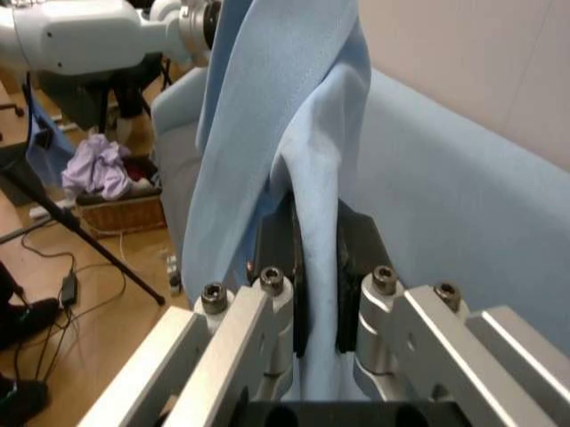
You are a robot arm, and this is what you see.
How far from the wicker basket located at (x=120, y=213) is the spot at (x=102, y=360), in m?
0.549
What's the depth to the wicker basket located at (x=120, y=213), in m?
1.458
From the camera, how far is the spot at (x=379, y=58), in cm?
99.0
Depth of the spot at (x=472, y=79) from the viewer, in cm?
73.4
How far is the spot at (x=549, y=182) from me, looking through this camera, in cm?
57.1
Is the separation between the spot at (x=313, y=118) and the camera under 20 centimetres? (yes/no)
Yes.
